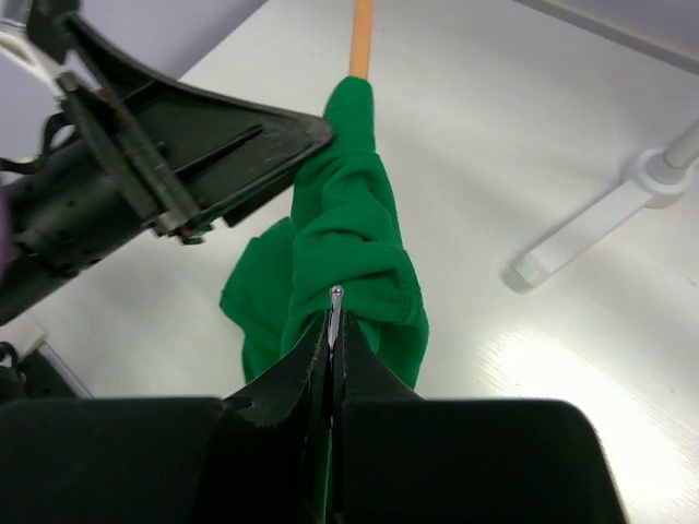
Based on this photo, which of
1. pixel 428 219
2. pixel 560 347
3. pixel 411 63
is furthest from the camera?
pixel 411 63

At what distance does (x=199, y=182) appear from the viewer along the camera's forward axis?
0.20 meters

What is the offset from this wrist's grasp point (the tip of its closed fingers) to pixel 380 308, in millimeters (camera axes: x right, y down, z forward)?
(17, -2, 27)

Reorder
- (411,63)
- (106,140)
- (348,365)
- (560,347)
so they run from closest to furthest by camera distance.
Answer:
(348,365) < (106,140) < (560,347) < (411,63)

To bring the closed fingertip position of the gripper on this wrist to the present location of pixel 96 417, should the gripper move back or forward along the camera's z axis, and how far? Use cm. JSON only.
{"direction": "back", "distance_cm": 11.6}

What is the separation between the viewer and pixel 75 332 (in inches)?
18.29

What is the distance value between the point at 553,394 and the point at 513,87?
0.36 meters

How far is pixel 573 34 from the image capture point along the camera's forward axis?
542 millimetres

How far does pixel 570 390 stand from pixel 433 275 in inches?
6.42

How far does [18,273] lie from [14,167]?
0.05 meters

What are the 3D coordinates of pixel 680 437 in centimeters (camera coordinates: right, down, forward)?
(27.9, 14.6, 36.2)

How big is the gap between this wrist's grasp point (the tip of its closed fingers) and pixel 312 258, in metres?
0.04

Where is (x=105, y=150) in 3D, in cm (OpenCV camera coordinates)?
(-10.5, -4.9, 18.3)

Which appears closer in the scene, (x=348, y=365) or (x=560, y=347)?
(x=348, y=365)

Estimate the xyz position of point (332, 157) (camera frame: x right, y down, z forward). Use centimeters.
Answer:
(-0.9, -5.2, 20.7)

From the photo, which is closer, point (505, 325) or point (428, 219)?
point (505, 325)

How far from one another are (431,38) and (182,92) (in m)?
0.47

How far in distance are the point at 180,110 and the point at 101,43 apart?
0.04m

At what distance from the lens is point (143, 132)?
0.19 m

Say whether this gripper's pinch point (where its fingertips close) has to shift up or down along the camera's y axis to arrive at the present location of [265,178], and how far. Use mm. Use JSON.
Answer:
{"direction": "up", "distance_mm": 59}

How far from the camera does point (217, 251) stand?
0.48 metres

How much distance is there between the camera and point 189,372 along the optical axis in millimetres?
433

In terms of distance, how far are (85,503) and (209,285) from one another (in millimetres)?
458

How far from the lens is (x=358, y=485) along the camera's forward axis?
0.03m

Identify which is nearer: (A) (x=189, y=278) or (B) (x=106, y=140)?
(B) (x=106, y=140)

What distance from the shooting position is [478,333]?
1.361ft

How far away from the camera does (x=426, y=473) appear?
3.1 centimetres
